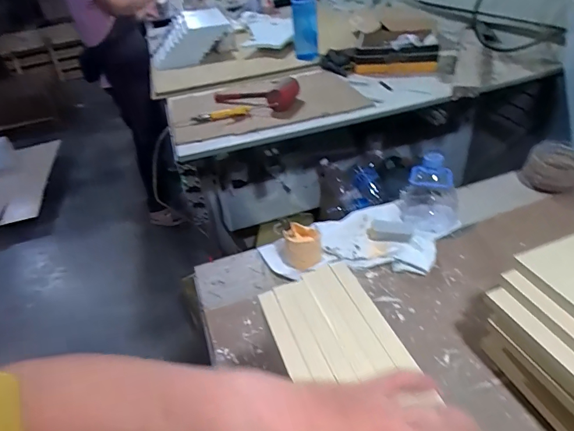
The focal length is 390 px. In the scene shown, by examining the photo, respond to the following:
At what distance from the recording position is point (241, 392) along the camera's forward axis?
8.83 inches

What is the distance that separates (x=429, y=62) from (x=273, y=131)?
675mm

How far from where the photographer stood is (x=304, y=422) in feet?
0.703

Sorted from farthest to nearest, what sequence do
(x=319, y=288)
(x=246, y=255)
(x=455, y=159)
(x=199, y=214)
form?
(x=455, y=159)
(x=199, y=214)
(x=246, y=255)
(x=319, y=288)

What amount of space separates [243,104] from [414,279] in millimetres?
1023

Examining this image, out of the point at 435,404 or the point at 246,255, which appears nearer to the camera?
the point at 435,404

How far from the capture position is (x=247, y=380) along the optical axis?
23.4cm

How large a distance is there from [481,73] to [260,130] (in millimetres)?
847

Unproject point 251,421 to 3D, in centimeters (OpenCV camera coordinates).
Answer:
(-1.9, 10.8, 20.6)

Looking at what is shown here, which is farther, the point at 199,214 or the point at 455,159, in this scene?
the point at 455,159

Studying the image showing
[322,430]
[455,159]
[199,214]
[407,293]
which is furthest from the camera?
[455,159]

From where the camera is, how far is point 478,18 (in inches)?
60.51

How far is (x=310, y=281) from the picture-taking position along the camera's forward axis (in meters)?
0.386

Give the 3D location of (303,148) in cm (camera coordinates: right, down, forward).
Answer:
(7.4, -29.8, 174.9)

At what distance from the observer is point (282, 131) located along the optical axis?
1.248 metres

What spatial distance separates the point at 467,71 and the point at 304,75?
0.631 m

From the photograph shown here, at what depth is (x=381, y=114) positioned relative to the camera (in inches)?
50.07

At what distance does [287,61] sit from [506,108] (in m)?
0.991

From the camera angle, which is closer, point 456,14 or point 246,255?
point 246,255

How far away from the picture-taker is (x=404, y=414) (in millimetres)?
237

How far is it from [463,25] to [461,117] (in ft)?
1.285

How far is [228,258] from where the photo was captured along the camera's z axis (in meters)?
0.716

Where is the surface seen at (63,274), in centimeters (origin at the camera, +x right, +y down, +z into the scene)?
(-138.1, 36.2, 242.3)
